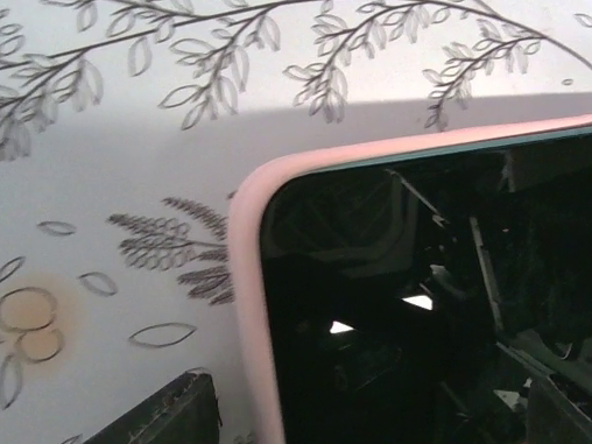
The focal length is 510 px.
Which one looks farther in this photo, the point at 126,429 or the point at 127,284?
the point at 127,284

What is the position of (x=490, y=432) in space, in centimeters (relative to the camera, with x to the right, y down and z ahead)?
(4.3, 4.6, 10.6)

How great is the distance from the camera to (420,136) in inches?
4.52

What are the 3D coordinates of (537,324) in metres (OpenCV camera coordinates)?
(0.055, 0.023, 0.108)

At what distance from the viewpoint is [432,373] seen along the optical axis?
3.98 inches

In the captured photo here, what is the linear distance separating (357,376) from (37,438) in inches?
2.25

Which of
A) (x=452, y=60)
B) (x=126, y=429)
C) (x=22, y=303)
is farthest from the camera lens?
(x=452, y=60)

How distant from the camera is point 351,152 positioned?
10.3 centimetres

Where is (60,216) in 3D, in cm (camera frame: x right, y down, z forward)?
(-4.1, -0.1, 9.6)

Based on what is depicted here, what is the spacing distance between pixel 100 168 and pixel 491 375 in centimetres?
8.9

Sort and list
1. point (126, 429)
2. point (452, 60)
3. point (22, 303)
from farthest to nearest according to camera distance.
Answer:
point (452, 60), point (22, 303), point (126, 429)

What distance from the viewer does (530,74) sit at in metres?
0.12

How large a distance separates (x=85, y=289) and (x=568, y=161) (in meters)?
0.10

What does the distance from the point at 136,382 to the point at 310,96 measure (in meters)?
0.07

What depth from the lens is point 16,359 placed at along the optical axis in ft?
0.31

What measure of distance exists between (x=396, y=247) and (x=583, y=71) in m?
0.08

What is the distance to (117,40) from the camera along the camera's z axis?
0.323ft

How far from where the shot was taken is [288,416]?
94 millimetres

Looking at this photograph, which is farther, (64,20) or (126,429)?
(64,20)

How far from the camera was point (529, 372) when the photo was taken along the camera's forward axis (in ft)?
0.35

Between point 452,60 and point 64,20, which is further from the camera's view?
point 452,60

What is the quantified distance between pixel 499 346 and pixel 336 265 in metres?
0.04

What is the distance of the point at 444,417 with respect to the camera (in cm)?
10.2
